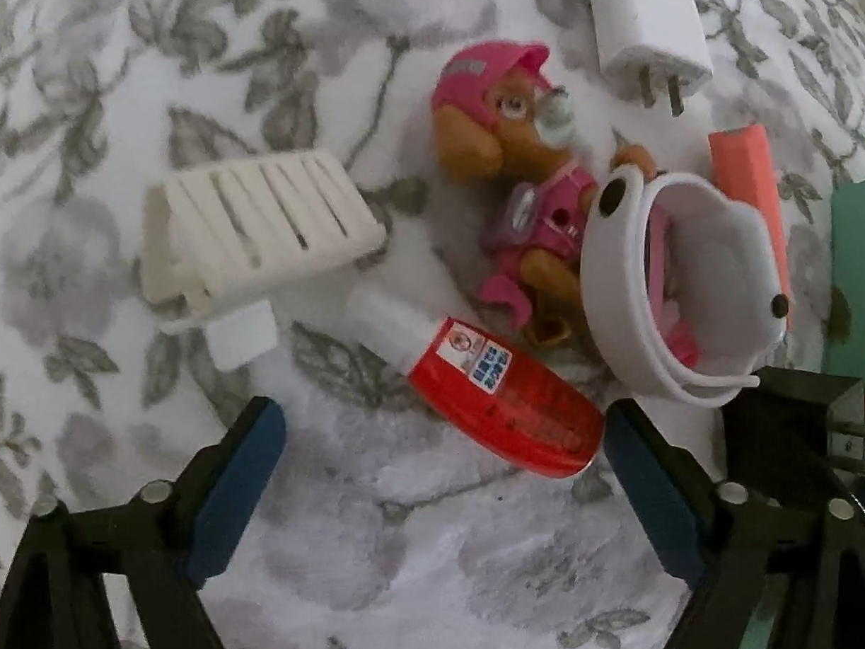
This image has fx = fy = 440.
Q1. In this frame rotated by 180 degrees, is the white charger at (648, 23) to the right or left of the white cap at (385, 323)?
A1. left

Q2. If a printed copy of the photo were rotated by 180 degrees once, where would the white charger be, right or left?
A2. left

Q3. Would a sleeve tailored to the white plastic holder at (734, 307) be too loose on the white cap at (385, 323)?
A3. yes

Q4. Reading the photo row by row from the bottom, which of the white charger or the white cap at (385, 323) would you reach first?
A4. the white cap

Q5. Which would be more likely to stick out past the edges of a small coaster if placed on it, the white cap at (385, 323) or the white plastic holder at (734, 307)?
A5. the white plastic holder

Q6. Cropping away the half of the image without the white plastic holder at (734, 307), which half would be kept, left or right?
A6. right

